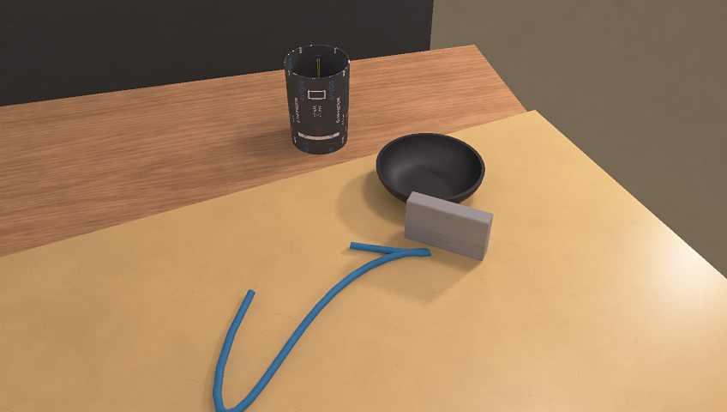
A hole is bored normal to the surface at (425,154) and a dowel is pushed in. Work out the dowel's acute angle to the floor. About 47 deg.
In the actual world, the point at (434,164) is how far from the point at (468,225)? About 114 mm.
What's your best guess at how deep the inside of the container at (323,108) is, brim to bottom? About 75 mm.
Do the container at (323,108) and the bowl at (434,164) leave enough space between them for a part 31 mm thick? Yes.
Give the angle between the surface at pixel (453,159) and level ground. About 46 deg.
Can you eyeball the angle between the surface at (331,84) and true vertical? About 1 deg.
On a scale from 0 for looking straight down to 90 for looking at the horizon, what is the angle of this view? About 49 deg.
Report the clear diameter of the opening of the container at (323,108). About 55 mm.
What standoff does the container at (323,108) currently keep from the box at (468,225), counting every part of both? About 120 mm.
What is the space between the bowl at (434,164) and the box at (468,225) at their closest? About 8 mm.
